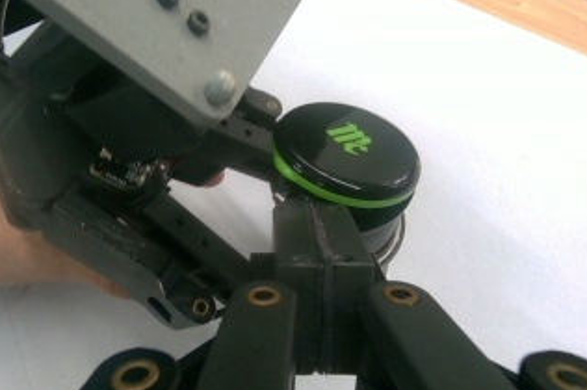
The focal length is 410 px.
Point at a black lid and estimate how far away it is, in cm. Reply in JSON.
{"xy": [346, 156], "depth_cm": 10.7}
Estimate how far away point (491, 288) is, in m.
0.19
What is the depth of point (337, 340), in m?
0.09
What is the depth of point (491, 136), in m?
0.24
